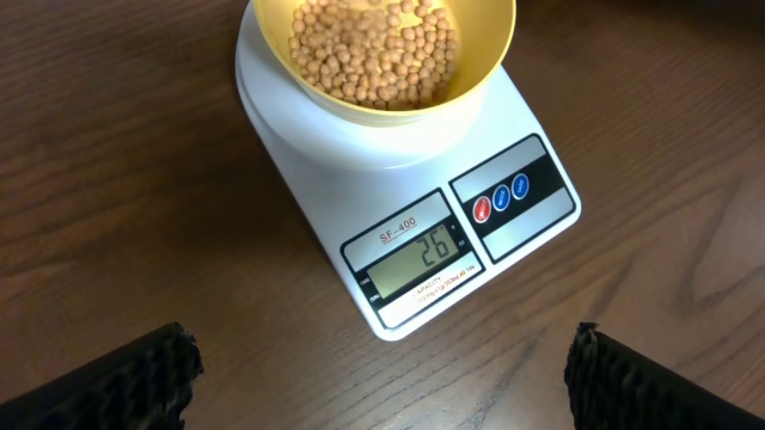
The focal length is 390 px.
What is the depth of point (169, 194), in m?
0.225
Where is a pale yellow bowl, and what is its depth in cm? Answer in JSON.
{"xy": [490, 37], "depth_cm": 19.0}
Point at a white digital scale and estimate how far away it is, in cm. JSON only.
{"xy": [428, 215], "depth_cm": 22.1}
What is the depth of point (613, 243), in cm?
25.8
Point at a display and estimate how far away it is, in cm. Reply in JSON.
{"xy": [428, 251], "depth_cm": 22.1}
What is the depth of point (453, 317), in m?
0.235
